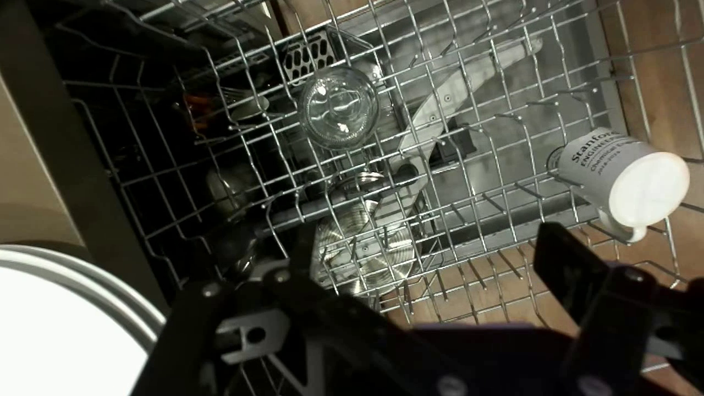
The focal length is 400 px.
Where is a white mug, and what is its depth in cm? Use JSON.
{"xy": [629, 176], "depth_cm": 40.6}
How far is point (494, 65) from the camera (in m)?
0.514
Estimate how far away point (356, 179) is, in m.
0.522
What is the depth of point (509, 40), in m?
0.500
